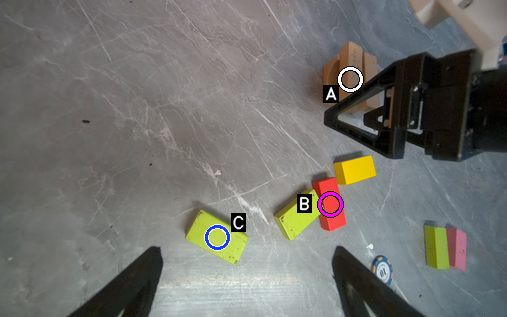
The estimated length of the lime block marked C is 0.060 meters.
